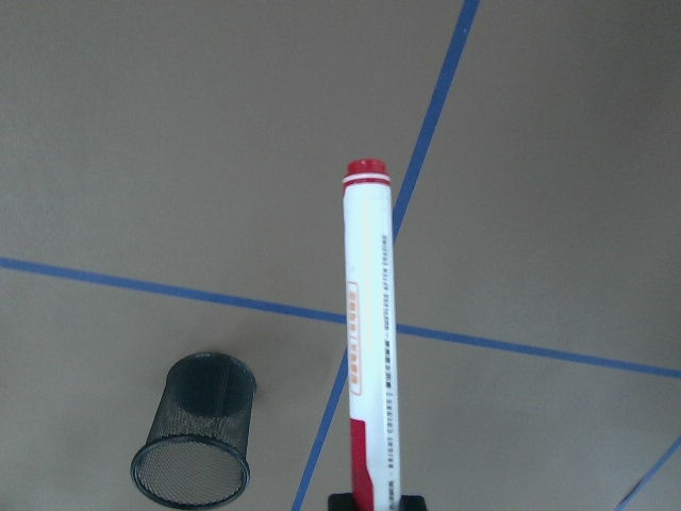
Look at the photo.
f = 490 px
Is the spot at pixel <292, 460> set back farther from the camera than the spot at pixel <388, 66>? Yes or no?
yes
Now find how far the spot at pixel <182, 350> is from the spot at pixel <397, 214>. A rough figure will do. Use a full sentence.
In the real scene, the spot at pixel <397, 214> and the spot at pixel <182, 350> are separated by 231 millimetres, point to point.
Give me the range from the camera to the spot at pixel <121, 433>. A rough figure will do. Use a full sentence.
Looking through the camera, the spot at pixel <121, 433> is about 502 millimetres away.
